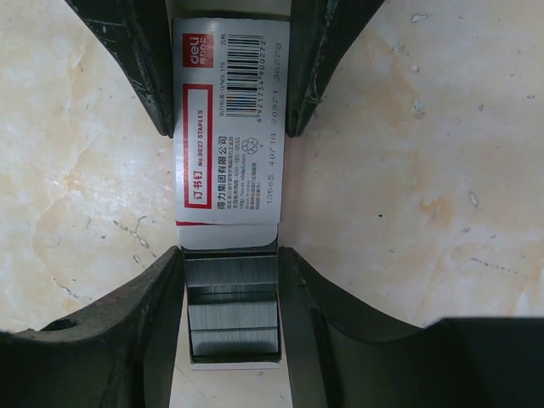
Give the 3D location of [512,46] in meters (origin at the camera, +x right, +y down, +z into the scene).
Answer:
(0.084, -0.055, 0.135)

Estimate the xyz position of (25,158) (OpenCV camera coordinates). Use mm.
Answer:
(-95, -18, 134)

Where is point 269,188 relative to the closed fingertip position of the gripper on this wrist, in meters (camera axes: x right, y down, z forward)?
(0.014, -0.027, -0.016)

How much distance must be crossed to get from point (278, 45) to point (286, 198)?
56mm

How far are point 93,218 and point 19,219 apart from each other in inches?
1.21

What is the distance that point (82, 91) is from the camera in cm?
12.9

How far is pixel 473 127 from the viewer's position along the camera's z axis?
0.14 m

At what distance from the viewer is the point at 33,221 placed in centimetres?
14.2

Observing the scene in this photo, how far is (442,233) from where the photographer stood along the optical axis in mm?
154

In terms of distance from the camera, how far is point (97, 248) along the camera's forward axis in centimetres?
14.7

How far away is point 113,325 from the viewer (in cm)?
7.1

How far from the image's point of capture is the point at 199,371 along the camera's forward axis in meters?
0.17

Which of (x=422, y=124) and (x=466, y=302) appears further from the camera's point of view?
(x=466, y=302)

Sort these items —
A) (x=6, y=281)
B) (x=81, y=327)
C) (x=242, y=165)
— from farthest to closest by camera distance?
(x=6, y=281), (x=242, y=165), (x=81, y=327)

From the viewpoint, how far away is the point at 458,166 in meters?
0.15

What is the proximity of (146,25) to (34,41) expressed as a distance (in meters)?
0.06

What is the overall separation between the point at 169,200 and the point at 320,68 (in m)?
0.08

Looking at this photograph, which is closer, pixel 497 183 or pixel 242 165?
pixel 242 165

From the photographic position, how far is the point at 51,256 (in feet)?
0.48

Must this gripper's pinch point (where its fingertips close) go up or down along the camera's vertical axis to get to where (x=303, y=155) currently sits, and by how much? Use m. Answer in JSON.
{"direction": "up", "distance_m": 0.040}

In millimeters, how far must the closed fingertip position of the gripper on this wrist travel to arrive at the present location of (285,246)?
21

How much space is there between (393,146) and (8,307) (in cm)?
17.5

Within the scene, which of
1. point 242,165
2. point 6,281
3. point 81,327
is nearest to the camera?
point 81,327

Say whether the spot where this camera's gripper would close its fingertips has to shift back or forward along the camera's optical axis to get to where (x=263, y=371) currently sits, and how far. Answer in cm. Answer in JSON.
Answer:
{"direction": "forward", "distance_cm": 2.1}

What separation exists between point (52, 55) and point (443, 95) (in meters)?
0.14

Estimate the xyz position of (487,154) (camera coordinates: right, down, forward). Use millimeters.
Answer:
(81, -19, 145)

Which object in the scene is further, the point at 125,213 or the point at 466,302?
the point at 466,302
